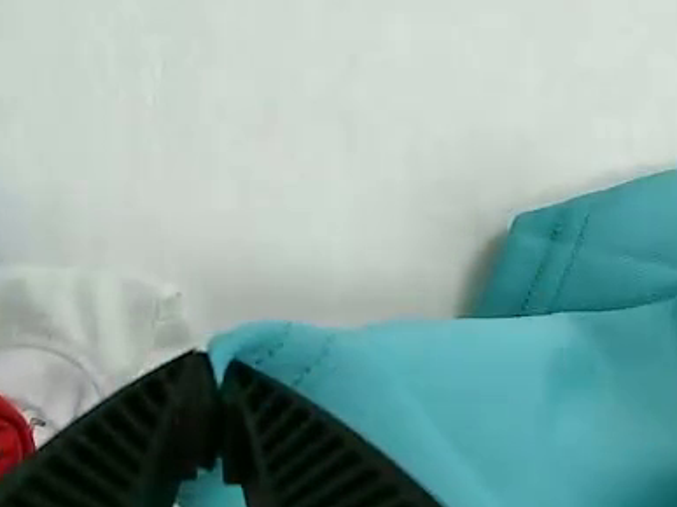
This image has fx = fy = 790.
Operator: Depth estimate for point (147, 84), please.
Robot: around 27.3 centimeters
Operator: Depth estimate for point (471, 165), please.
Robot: around 26.2 centimeters
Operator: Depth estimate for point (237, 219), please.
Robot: around 25.7 centimeters
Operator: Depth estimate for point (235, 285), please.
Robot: around 25.0 centimeters
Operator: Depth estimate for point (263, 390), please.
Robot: around 12.4 centimeters
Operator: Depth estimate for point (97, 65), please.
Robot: around 27.6 centimeters
